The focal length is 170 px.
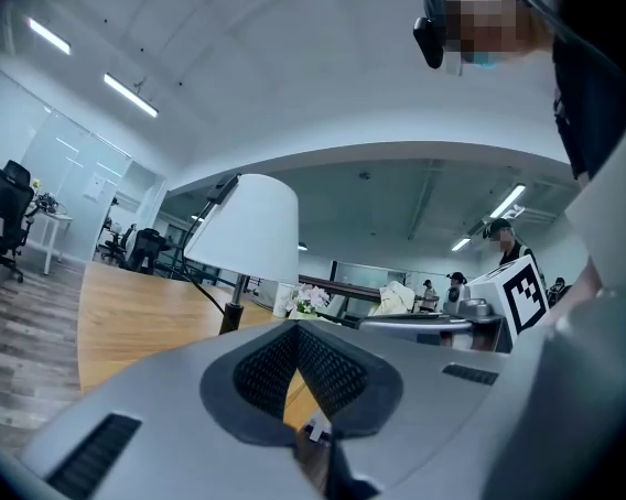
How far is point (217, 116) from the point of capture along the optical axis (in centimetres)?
234.8

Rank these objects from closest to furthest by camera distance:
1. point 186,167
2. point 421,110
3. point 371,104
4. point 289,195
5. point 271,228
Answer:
1. point 271,228
2. point 289,195
3. point 421,110
4. point 371,104
5. point 186,167

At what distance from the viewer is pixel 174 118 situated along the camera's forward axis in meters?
2.257

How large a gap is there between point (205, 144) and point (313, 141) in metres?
2.829

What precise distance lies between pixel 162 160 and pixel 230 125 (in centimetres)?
188.5

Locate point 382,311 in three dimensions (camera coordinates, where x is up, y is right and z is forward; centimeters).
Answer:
(-31.8, 36.2, 81.3)

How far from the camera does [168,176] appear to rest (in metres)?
2.831

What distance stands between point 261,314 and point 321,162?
1482mm

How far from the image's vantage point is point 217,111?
2.247 m

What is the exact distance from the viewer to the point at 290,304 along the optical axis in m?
0.635

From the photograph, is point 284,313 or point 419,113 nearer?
point 284,313

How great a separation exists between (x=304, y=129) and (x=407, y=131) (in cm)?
107.6

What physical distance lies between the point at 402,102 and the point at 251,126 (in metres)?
2.127

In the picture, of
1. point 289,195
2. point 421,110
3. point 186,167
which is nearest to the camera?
point 289,195

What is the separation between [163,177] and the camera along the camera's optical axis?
2763 millimetres

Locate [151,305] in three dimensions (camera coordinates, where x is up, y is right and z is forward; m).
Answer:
(-0.190, -0.508, 0.384)

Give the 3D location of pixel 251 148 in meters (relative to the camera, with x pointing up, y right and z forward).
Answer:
(1.363, -0.808, 1.895)

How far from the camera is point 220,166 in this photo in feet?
6.935

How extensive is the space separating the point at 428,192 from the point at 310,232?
12.545 feet

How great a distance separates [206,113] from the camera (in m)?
2.279

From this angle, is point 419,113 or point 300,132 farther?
point 300,132

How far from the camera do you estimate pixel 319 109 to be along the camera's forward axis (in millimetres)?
1619

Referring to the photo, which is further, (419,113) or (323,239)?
(323,239)
